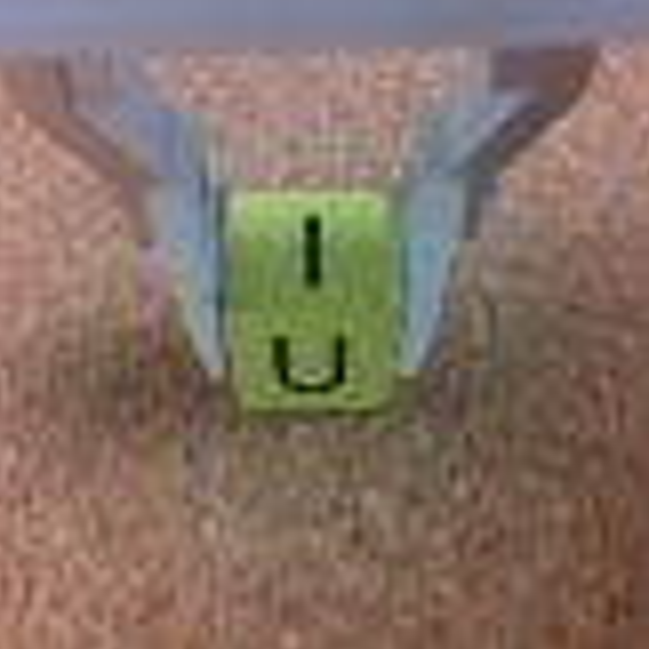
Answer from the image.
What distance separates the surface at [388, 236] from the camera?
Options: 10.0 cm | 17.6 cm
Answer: 17.6 cm
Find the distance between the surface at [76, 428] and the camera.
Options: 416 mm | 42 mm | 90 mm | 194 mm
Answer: 194 mm
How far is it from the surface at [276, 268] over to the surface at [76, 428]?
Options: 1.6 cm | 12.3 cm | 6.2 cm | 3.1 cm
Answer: 6.2 cm
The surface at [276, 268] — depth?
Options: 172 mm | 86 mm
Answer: 172 mm
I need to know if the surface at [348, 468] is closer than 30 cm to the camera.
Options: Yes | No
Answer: Yes
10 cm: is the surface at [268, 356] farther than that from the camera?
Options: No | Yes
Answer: Yes
